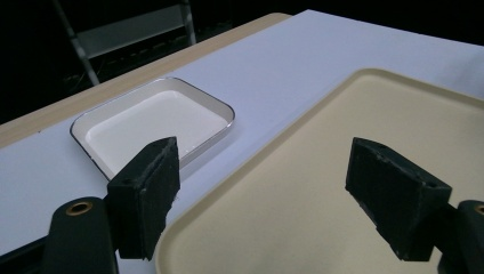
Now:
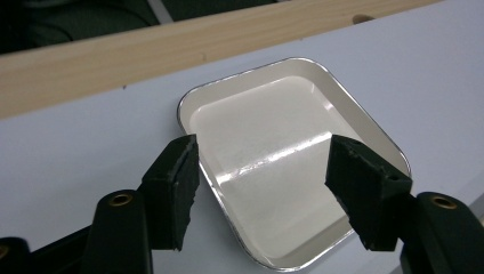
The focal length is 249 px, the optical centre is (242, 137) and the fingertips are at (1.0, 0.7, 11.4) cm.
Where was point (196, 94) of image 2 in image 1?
[88, 117]
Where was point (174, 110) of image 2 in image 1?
[68, 132]
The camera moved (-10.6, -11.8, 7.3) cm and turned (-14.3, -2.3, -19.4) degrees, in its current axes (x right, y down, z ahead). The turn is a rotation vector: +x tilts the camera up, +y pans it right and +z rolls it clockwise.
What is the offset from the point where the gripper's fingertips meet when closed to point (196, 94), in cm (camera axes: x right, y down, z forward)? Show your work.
In image 1: (88, 117)
Lens distortion: small
Without the rotation = (88, 117) rotated by (14.3, 2.3, 19.4) degrees = (117, 2)
Parallax in y = 2 - 94 = -92 px
Pixels from centre = 2 - 137 = -135 px
Depth = (focal length * move down - pixels from centre * move ahead) / parallax = (249 * (-11.8) - (-135) * 7.3) / (-92) = (-2938.2 - (-985.5)) / (-92) = -1952.7 / (-92) = 21.2 cm
Right of the camera = (x - centre x) * depth / focal length = (196 - 242) * 21.2 / 249 = -3.9 cm
Down from the camera = (y - centre y) * depth / focal length = (94 - 137) * 21.2 / 249 = -3.7 cm
Offset = (right, down, depth) - fingertips = (-3.9, -3.7, 21.2) - (1.0, 0.7, 11.4) = (-4.9, -4.4, 9.8) cm
If I closed now, would that point be between the fingertips? no
